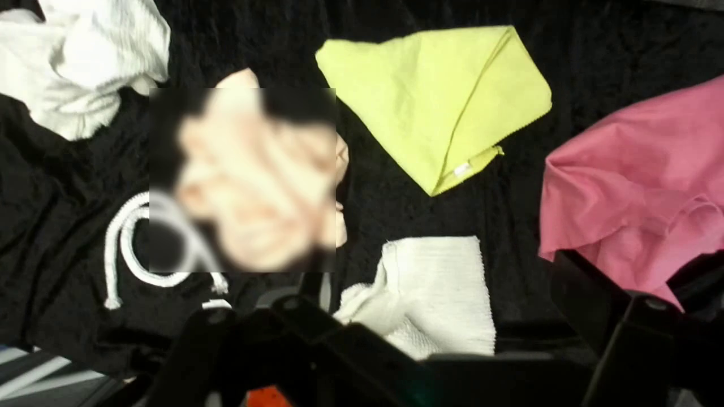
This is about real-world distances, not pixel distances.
spatial distance the point at (60, 290) to the point at (95, 31):
14.5 inches.
depth at the point at (60, 290):
23.5 inches.
more remote of the point at (551, 349) and the point at (133, 213):
The point at (133, 213).
the point at (376, 192) camera range:
18.3 inches.
